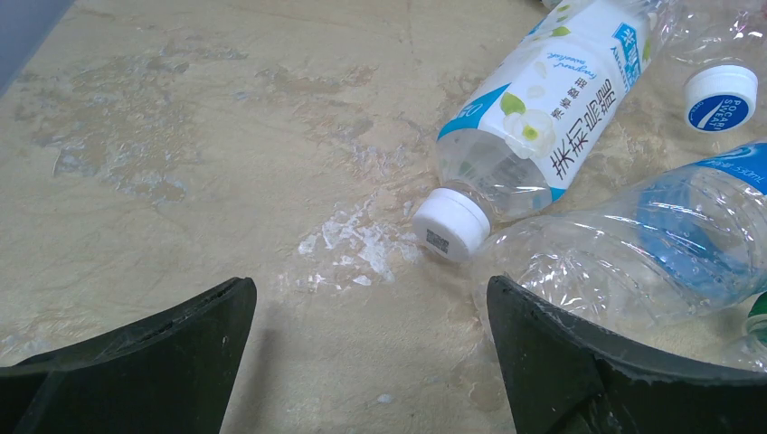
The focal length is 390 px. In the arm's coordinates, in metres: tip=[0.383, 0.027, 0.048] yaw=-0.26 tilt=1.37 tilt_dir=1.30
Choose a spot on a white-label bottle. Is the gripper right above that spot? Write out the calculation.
White-label bottle: pixel (533, 108)
Where the gripper would land: (368, 312)
Error right in the picture ≈ 0.065 m
Error up in the picture ≈ 0.067 m
Picture right, in the arm's axes = (cos(yaw), sin(yaw)) = (cos(-0.26), sin(-0.26)) = (0.966, -0.257)
Picture up, in the arm's axes = (-sin(yaw), cos(yaw)) = (0.257, 0.966)
Move = error right × picture right + error up × picture up = 0.065 × (0.966, -0.257) + 0.067 × (0.257, 0.966) = (0.080, 0.048) m
New position = tip + move = (0.383, 0.027) + (0.080, 0.048) = (0.463, 0.075) m
Distance to move = √(0.080² + 0.048²) = 0.093 m
Lined up (within 0.02 m)? 0.093 ≥ 0.02, so no
